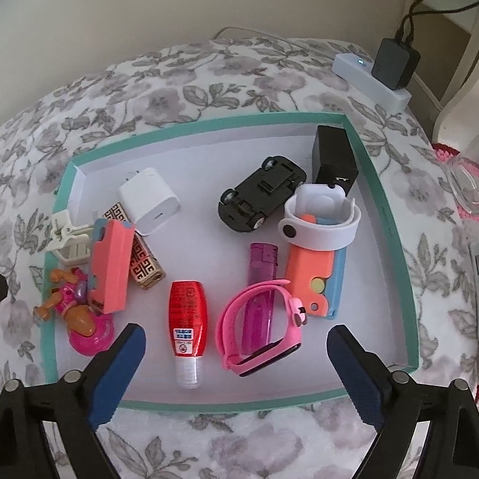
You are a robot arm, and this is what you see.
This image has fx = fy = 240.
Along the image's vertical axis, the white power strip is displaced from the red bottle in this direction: up.
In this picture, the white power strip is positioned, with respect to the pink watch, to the right.
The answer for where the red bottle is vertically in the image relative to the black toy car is down.
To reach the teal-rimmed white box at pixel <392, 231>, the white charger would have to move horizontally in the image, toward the right.
